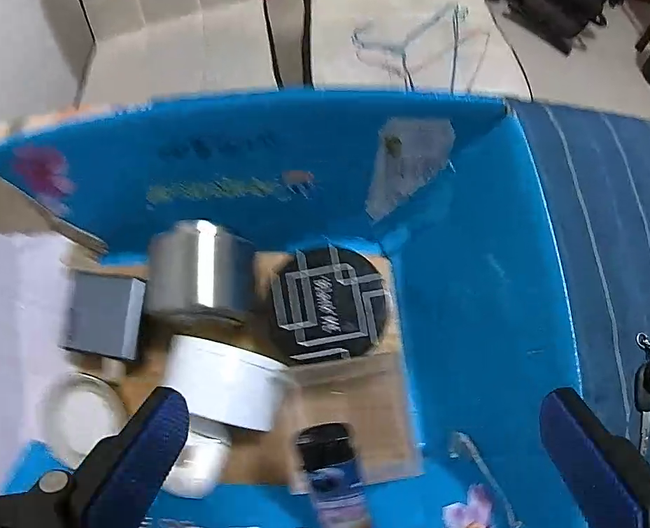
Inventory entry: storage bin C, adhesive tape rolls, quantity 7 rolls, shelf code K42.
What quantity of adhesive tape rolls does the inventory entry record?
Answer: 7 rolls
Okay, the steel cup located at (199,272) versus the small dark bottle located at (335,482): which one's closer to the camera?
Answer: The small dark bottle
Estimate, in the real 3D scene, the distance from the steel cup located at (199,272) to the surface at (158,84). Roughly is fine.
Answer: Around 678 millimetres
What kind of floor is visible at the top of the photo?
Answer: The floor is covered with light-coloured tiles.
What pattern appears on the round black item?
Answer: It bears a pattern of pale, angular interlocking lines.
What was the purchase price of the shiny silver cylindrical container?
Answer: The photo cannot show that.
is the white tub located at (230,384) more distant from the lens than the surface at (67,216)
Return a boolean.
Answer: False
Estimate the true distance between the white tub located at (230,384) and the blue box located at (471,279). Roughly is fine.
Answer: Around 140 millimetres
